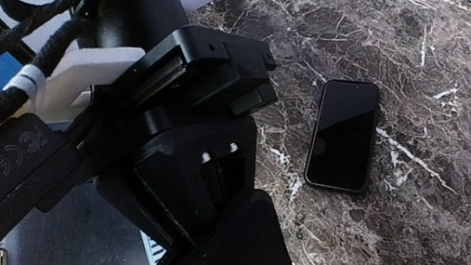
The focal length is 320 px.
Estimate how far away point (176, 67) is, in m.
0.103
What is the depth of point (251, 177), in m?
0.150
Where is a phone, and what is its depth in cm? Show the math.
Pixel: (338, 161)
Opposite edges: (314, 130), (372, 139)
Size in the image = √((372 - 314)² + (139 - 130)²) = 59 px
Physical size ≈ 7.2 cm
Depth = focal length · physical size / size in the image = 320 · 7.2 / 59 = 39.1 cm
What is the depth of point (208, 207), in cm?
11.9
